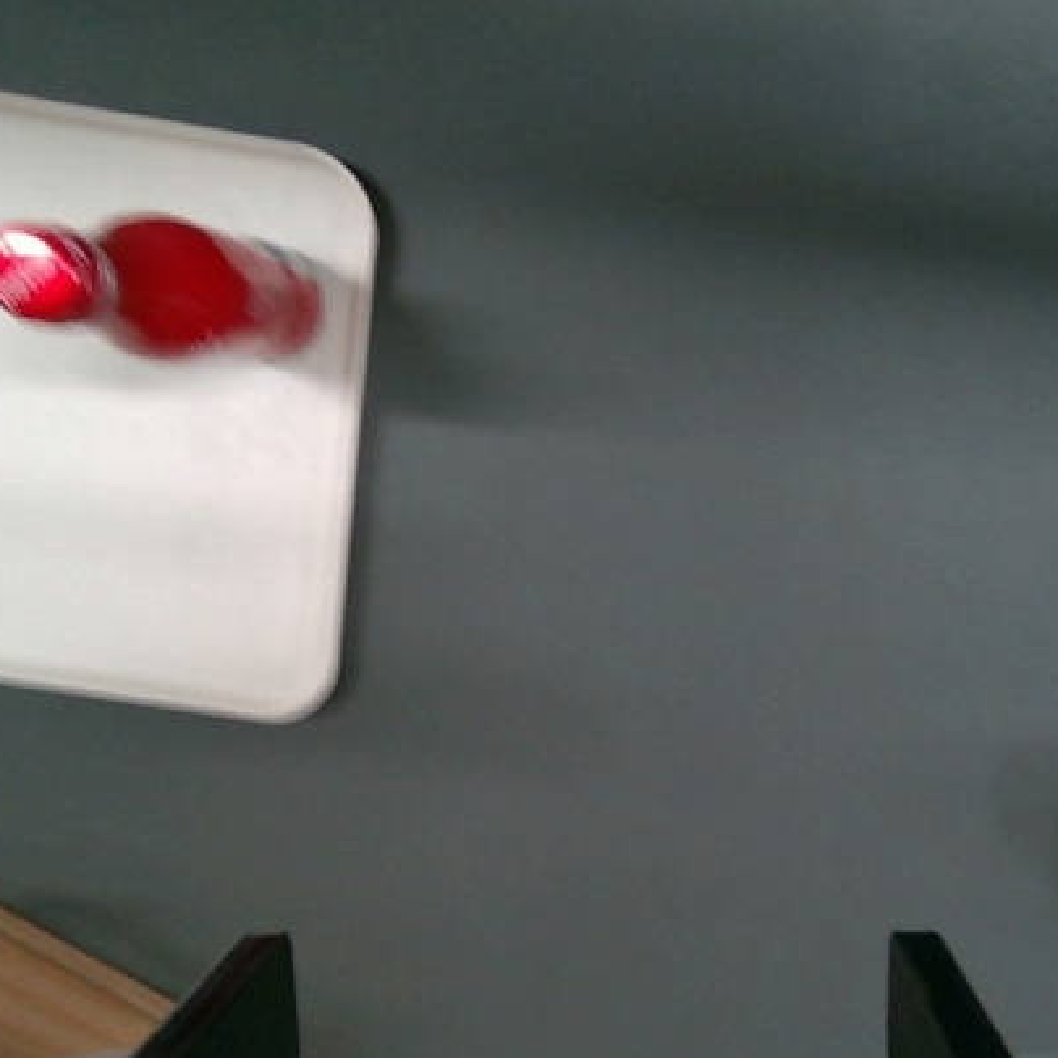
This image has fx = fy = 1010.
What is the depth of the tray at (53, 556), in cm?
46.8
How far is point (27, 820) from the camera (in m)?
0.514
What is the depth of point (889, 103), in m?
0.440
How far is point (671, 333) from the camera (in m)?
0.462
